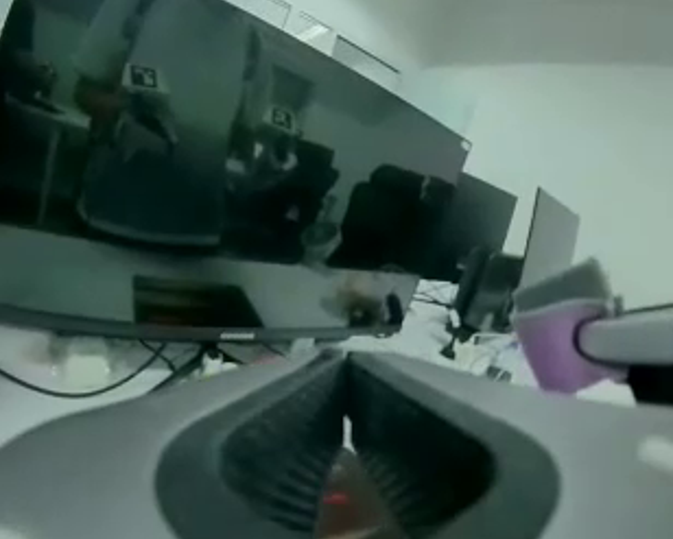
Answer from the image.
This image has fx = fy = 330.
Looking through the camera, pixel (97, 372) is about 36.7 cm away.
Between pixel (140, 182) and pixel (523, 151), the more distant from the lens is pixel (523, 151).
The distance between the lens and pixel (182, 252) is 33.7 cm.
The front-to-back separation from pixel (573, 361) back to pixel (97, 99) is 3.5 cm.
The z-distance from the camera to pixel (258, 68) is 28.8 cm.
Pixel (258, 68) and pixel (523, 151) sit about 276.6 cm from each other.
